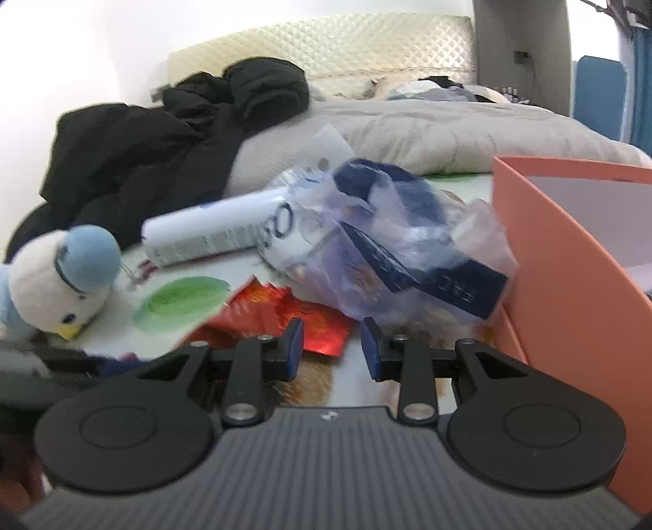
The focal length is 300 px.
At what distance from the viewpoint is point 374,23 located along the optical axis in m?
1.29

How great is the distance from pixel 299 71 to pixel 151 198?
40.9 centimetres

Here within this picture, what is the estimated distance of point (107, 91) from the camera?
1.33 m

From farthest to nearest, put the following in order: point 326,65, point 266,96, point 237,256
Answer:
1. point 326,65
2. point 266,96
3. point 237,256

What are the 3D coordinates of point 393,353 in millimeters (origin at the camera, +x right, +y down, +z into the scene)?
(21, 34, 96)

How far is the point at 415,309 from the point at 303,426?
14.9 centimetres

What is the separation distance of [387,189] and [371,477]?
188 millimetres

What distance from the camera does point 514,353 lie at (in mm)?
148

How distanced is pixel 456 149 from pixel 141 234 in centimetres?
50.7

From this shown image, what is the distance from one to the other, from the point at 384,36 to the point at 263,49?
2.184 feet

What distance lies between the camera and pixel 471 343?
0.09 m

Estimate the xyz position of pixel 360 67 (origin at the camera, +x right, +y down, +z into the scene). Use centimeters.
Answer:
(15.7, -100.6, 141.6)

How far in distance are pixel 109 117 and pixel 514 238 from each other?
59.7cm

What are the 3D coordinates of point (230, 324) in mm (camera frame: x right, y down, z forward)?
(-62, 44, 176)

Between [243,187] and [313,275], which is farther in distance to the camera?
[243,187]

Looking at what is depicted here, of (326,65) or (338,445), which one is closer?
(338,445)

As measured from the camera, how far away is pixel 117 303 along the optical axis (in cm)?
28.1

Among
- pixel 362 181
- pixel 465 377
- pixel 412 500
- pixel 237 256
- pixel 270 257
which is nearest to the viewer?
pixel 412 500

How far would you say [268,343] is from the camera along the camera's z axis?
9.4 centimetres

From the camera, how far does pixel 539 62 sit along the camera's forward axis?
1.20 metres

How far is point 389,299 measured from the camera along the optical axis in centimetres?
19.1

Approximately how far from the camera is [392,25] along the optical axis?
129.1 centimetres

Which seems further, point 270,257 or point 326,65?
point 326,65
